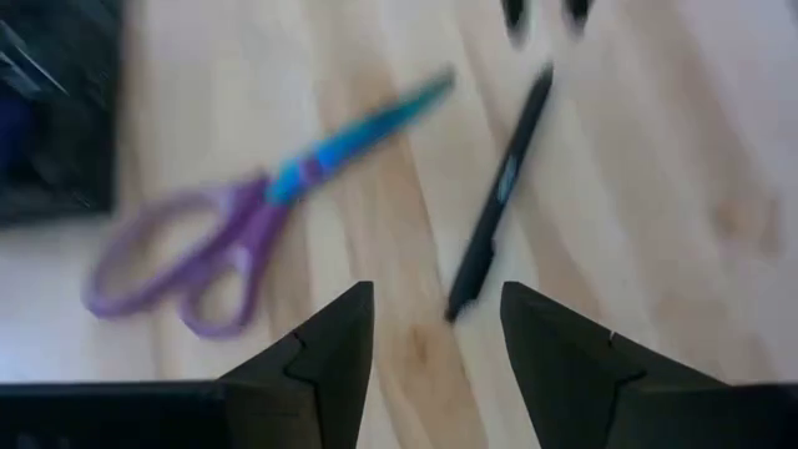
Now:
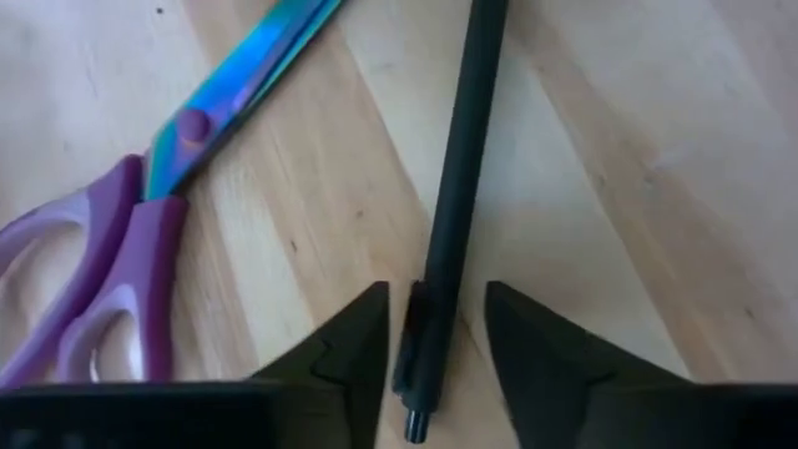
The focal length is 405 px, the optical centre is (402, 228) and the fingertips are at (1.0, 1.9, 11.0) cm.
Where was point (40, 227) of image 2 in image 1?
[186, 199]
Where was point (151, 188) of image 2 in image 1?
[270, 195]
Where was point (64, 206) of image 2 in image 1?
[206, 189]
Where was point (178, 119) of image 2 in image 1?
[299, 158]
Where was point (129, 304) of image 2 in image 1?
[239, 263]
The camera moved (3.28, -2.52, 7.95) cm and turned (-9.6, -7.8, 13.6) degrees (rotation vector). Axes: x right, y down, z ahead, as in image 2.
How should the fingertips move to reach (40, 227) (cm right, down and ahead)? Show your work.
Same point in image 1: (186, 199)
Lens distortion: small
With the camera's turn undone = (186, 199) rotated by (9.6, 7.8, -13.6) degrees = (241, 177)
Disparity in x = 241 - 40 = 201 px
Pixels from centre = 241 - 402 = -161 px
Depth = (focal length * move right - pixels from centre * move ahead) / disparity = (405 * 3.28 - (-161) * 7.95) / 201 = (1328.4 - (-1279.95)) / 201 = 2608.35 / 201 = 13.0 cm
Right of the camera: about -11.8 cm
Down from the camera: about 0.0 cm
From the fingertips = (right, down, depth) - fingertips = (-11.8, 0.0, 13.0) - (1.0, 1.9, 11.0) = (-12.8, -1.9, 2.0) cm
Between the fingers? no
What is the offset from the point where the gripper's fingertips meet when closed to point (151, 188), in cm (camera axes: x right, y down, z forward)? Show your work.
Same point in image 1: (270, 195)
Lens distortion: small
With the camera's turn undone = (270, 195) rotated by (9.6, 7.8, -13.6) degrees = (314, 154)
Disparity in x = 314 - 151 = 163 px
Pixels from centre = 314 - 402 = -88 px
Depth = (focal length * move right - pixels from centre * move ahead) / disparity = (405 * 3.28 - (-88) * 7.95) / 163 = (1328.4 - (-699.6)) / 163 = 2028 / 163 = 12.4 cm
Right of the camera = (x - centre x) * depth / focal length = (151 - 402) * 12.4 / 405 = -7.7 cm
Down from the camera = (y - centre y) * depth / focal length = (188 - 228) * 12.4 / 405 = -1.2 cm
From the fingertips = (right, down, depth) - fingertips = (-7.7, -1.2, 12.4) - (1.0, 1.9, 11.0) = (-8.7, -3.1, 1.4) cm
Between the fingers? no
